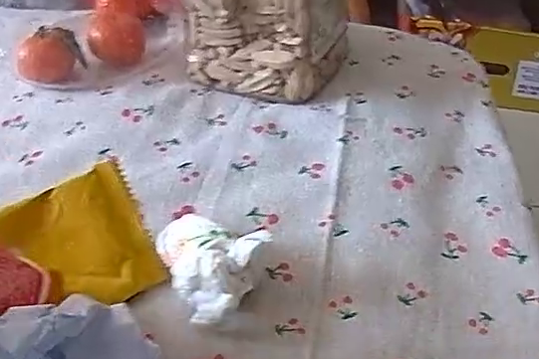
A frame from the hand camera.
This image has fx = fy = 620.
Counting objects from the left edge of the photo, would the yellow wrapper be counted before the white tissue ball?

yes

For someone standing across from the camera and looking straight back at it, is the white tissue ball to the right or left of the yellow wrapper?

left

